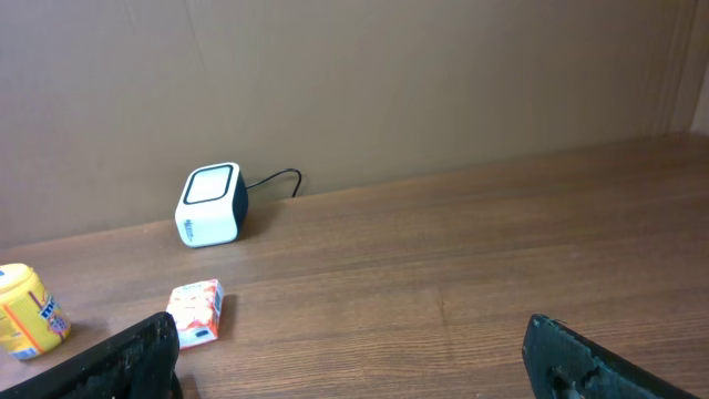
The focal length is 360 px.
How far should the hand move laterally to line up with the can at x=36, y=326? Looks like 13.2 in left.
Advance the TCP 10 in along its approach direction: would it remain short of the can at x=36, y=326? Reply YES or NO. NO
